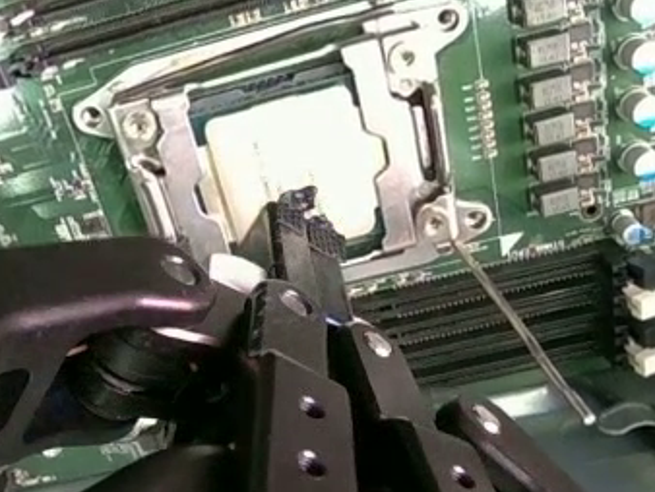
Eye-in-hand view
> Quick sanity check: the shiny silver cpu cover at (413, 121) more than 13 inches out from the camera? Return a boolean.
false
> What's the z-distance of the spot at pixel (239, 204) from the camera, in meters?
0.205 meters
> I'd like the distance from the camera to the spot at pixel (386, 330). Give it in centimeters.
23.4 centimeters
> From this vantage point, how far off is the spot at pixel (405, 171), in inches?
8.2 inches
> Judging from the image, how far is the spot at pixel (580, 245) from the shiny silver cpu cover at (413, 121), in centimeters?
6.6 centimeters
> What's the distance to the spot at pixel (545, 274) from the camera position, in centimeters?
23.0 centimeters
